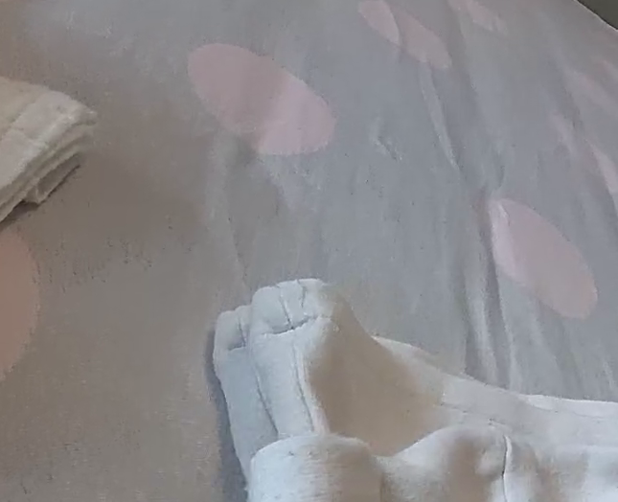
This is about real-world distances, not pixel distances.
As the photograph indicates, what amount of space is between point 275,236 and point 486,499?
0.112 meters

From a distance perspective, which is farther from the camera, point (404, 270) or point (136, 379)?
point (404, 270)

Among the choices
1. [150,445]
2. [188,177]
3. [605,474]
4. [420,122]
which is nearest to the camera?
[150,445]

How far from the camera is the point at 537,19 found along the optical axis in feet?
2.317

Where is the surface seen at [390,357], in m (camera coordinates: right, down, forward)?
(0.022, 0.028, 0.190)

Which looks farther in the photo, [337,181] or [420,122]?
[420,122]

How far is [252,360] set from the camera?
0.177m

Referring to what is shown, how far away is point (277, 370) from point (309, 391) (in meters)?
0.011

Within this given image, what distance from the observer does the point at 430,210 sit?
0.300 m

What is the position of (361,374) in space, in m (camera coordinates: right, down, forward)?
(0.013, 0.031, 0.180)

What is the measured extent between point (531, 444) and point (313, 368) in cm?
7.2

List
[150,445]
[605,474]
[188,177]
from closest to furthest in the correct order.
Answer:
[150,445] → [605,474] → [188,177]

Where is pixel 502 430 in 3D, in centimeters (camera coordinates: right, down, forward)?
(5.3, 4.8, 18.8)

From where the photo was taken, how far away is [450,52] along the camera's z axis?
1.506 ft

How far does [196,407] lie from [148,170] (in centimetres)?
9.0

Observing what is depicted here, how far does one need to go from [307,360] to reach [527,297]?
15.3cm

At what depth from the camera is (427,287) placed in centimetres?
26.0

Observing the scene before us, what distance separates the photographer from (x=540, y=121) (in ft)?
1.493

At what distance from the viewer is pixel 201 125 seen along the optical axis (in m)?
0.265

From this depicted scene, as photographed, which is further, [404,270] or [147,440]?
[404,270]

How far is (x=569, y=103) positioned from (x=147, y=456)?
46.9 cm

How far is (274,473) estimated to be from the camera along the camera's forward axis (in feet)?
0.441

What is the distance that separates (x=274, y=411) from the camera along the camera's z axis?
0.164m
